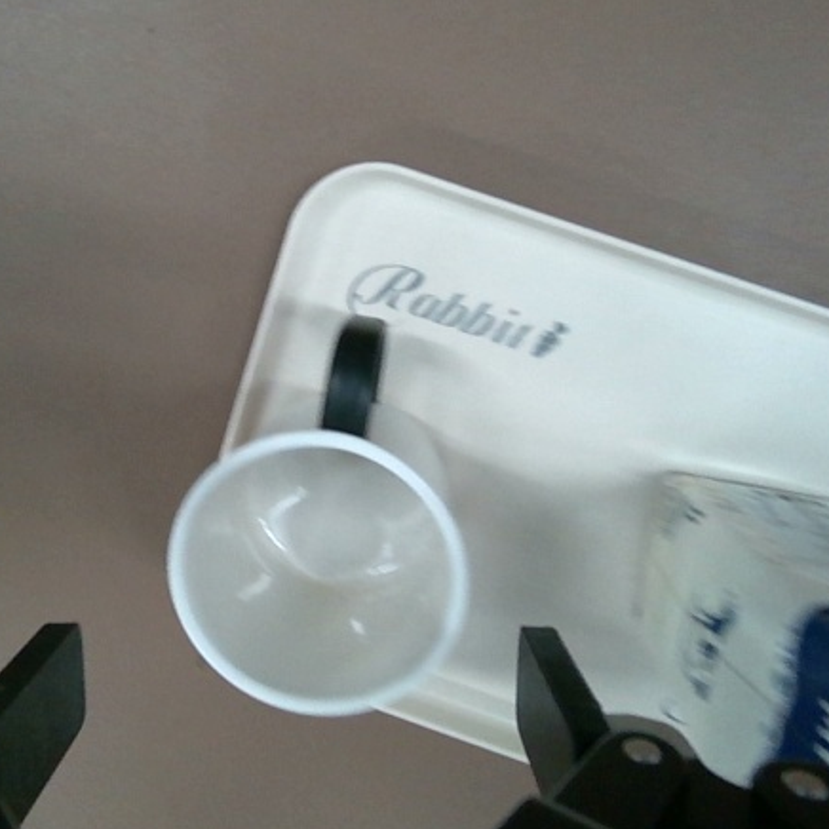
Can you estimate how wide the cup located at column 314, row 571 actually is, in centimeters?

Approximately 12.0 cm

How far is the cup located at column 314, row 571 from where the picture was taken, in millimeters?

Approximately 323 mm

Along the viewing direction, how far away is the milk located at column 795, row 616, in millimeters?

Approximately 197 mm

